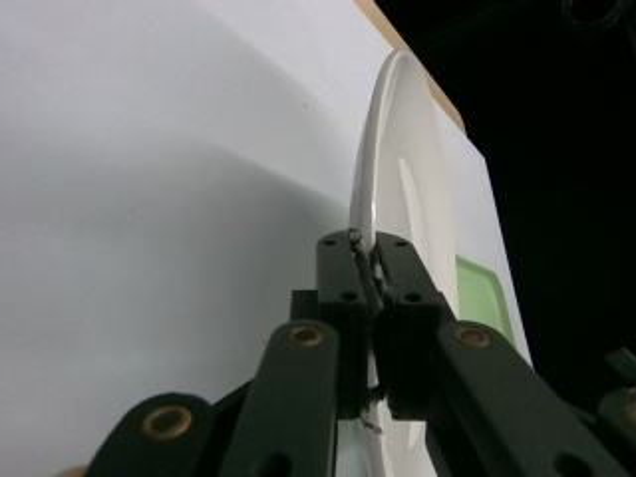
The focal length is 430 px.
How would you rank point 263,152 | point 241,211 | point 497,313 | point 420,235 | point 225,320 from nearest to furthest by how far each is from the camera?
point 225,320
point 241,211
point 263,152
point 420,235
point 497,313

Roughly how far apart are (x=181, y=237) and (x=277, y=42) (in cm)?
15.6

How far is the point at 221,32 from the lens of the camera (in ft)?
0.727

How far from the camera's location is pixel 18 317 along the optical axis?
0.390ft

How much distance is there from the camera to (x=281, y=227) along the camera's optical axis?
227 mm

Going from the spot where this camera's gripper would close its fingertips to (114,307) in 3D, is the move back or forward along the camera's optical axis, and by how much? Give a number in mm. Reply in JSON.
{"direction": "forward", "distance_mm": 30}

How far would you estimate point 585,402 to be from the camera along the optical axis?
4.585 ft

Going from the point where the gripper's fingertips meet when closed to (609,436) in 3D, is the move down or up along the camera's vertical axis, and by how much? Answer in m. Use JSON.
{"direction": "down", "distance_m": 0.019}

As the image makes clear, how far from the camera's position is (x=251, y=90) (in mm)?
232

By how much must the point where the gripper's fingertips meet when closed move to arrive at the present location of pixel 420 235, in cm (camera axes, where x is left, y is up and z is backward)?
(-5.0, 0.8, -14.8)

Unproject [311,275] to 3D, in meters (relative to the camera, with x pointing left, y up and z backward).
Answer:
(0.004, -0.020, -0.239)

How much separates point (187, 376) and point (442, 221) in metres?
0.181

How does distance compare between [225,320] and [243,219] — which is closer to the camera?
[225,320]

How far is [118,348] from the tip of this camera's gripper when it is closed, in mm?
87

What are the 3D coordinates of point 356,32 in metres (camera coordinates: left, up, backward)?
(-0.035, 0.182, -0.379)

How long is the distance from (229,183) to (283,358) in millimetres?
147

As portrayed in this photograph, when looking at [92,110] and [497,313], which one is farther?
[497,313]

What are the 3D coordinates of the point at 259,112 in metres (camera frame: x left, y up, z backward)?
(0.032, 0.068, -0.233)

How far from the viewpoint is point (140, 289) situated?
15.1 cm

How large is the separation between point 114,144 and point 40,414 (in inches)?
3.57

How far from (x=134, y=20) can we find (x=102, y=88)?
0.131ft

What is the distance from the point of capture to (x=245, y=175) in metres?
0.212

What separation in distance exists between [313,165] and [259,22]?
0.089 m

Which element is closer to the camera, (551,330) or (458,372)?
(458,372)

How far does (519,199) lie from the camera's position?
1631mm

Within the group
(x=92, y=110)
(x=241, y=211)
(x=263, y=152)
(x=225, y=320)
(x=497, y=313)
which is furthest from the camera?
(x=497, y=313)

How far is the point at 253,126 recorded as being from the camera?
0.742 ft
